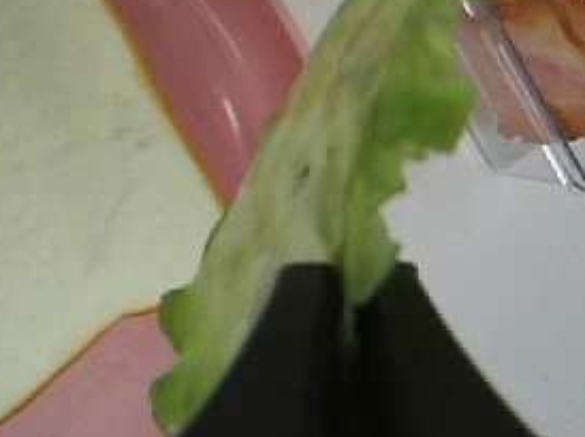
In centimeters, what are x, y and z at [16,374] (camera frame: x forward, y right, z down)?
(26.4, -6.6, 3.6)

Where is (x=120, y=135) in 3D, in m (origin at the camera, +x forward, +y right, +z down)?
(0.272, -0.044, -0.021)

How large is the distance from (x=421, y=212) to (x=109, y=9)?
0.123 m

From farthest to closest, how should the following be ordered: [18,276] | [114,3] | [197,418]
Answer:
[114,3] → [18,276] → [197,418]

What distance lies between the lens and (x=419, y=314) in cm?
10.4

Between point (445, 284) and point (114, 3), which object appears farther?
point (445, 284)

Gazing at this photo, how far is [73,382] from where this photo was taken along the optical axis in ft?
0.950

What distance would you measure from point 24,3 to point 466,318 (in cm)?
17.2

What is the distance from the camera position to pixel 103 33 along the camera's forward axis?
269 mm

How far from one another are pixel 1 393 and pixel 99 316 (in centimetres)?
2.8

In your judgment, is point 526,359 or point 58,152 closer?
point 58,152

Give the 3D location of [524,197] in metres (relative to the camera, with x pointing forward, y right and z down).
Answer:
(0.354, 0.078, -0.007)

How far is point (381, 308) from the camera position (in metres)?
0.106

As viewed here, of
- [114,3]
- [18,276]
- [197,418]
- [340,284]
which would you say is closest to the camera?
[197,418]

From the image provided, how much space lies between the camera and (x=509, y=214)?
0.351 meters

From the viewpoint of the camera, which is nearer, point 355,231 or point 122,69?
point 355,231

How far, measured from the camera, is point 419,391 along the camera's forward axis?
0.091m

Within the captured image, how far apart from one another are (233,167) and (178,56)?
0.035 meters

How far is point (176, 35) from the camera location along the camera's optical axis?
29.4 centimetres

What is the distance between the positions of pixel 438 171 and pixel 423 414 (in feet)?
0.846

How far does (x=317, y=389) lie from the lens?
92mm

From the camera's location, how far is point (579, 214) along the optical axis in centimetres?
36.3
